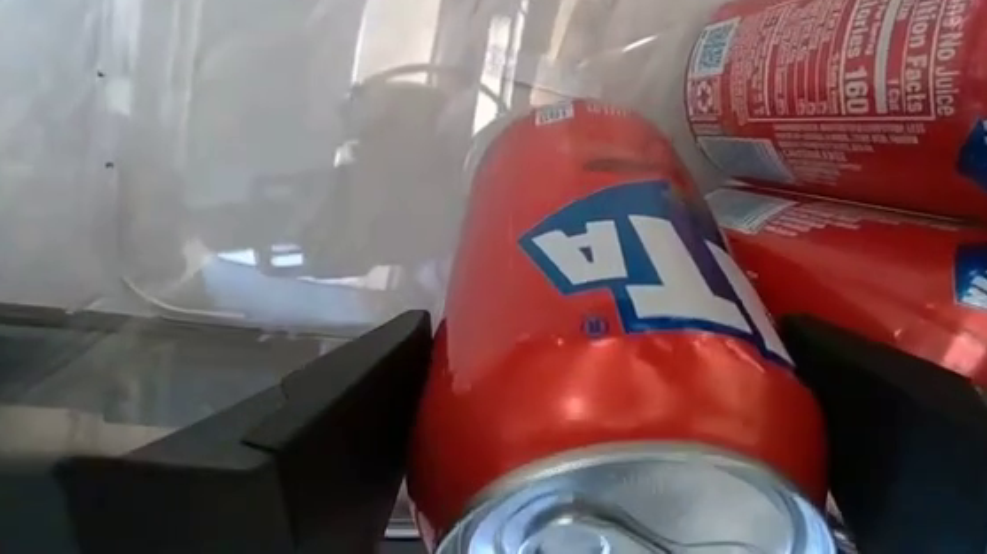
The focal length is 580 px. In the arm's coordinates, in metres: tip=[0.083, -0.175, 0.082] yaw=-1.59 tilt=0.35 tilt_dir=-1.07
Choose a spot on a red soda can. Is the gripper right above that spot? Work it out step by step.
Red soda can: at (619, 430)
Spot straight below the gripper: (615, 340)
Offset right in the image ≈ -0.015 m
Offset up in the image ≈ 0.004 m
Image right, in the arm's axes = (cos(yaw), sin(yaw)) = (cos(-1.59), sin(-1.59)) = (-0.019, -1.000)
Image up, in the arm's axes = (-sin(yaw), cos(yaw)) = (1.000, -0.019)
Move = offset right * image right + offset up * image up = -0.015 * (-0.019, -1.000) + 0.004 * (1.000, -0.019) = (0.004, 0.015) m
Target = tip + move = (0.083, -0.175) + (0.004, 0.015) = (0.087, -0.160) m
Distance to move = sqrt(0.004^2 + 0.015^2) = 0.016 m
Lined up (within 0.02 m)? 0.016 < 0.02, so yes
